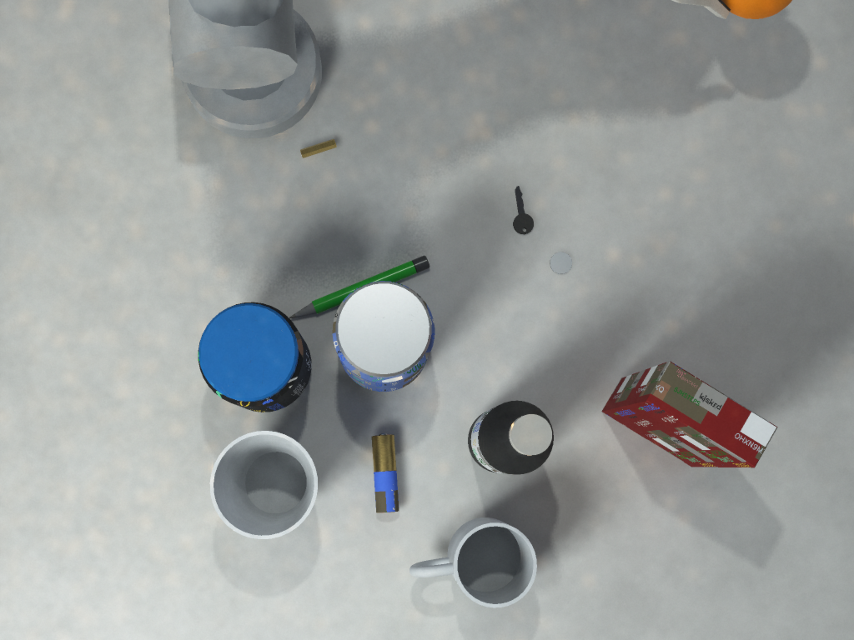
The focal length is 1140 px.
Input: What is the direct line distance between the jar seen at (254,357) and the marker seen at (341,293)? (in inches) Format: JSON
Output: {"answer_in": 6.2}
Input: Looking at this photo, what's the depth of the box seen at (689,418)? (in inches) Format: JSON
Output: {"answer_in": 34.9}
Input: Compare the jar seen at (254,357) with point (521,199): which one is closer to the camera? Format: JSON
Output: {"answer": "jar seen at (254,357)"}
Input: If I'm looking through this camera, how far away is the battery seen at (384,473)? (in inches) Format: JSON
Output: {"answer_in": 40.7}
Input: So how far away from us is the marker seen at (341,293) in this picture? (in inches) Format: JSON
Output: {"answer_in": 41.8}
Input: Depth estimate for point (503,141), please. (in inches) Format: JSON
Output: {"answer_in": 43.3}
